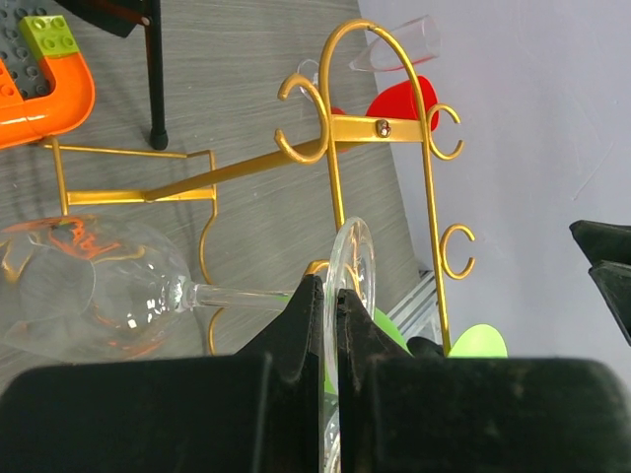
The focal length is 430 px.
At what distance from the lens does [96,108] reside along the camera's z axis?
43.7cm

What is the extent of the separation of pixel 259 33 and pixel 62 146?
32.2 cm

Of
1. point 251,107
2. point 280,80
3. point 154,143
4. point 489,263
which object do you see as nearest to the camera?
point 154,143

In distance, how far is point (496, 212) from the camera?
808 mm

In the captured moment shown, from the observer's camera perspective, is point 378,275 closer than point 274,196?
No

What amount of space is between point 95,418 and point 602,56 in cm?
80.0

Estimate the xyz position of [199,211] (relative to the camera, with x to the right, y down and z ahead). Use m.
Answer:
(-0.137, -0.030, 0.517)

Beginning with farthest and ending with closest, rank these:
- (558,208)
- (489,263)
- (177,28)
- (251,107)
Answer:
(489,263) > (558,208) > (251,107) > (177,28)

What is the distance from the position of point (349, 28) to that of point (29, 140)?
0.996ft

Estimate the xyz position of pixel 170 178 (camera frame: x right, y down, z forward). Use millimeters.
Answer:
(-163, -65, 491)

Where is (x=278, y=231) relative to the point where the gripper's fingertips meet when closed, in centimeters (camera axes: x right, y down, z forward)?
(-5.8, -2.6, 46.1)

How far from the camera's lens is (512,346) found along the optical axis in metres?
0.88

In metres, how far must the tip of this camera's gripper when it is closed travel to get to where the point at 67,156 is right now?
0.37

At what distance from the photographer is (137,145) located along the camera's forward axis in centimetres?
46.6

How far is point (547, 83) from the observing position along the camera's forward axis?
2.233 feet

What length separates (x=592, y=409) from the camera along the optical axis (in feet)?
0.10

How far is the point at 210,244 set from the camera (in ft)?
1.72

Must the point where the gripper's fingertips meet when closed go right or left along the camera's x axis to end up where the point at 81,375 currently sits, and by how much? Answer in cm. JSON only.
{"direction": "left", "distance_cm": 2.5}

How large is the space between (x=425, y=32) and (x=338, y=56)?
235 mm

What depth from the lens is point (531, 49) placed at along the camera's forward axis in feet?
2.23

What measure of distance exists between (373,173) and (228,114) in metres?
0.33

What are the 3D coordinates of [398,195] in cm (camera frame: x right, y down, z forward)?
(17.0, -8.3, 85.8)

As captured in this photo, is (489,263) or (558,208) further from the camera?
(489,263)

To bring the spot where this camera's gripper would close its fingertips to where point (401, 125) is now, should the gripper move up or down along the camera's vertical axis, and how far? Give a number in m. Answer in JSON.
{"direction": "up", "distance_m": 0.079}

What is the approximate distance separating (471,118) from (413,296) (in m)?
0.37

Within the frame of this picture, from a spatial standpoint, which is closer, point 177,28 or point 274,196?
point 177,28

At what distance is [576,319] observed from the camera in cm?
77.7
